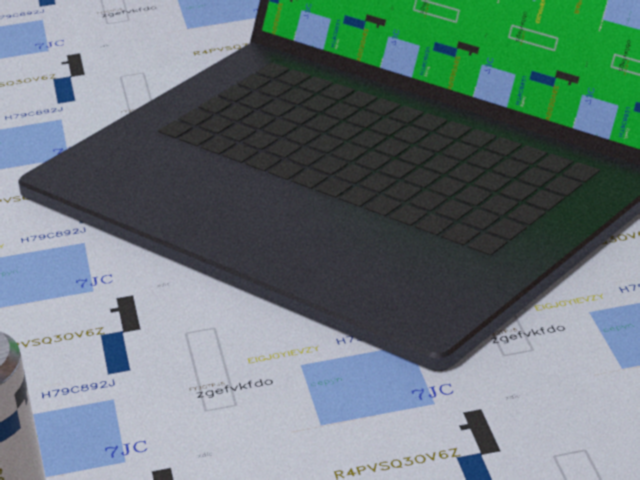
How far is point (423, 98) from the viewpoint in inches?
48.23

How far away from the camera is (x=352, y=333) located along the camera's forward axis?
102.4cm

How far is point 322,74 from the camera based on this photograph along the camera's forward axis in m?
1.264

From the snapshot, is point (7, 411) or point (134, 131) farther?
point (134, 131)

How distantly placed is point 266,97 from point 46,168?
0.155 meters

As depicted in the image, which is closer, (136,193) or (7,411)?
(7,411)

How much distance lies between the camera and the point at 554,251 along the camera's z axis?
1.062 metres

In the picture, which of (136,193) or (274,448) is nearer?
(274,448)

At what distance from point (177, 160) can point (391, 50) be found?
0.167m

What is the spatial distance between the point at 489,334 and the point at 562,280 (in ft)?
0.223

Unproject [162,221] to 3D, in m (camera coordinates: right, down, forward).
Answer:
(-0.093, -0.011, 1.121)

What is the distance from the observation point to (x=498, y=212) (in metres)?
1.099

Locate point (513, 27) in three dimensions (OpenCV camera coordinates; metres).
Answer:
(0.121, -0.133, 1.186)

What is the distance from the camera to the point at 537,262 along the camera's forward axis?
3.457 ft

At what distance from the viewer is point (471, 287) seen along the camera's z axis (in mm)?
1038

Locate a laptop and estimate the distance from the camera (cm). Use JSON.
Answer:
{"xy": [382, 162], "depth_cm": 115.8}

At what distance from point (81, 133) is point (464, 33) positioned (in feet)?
0.851

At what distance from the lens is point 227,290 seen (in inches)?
42.34
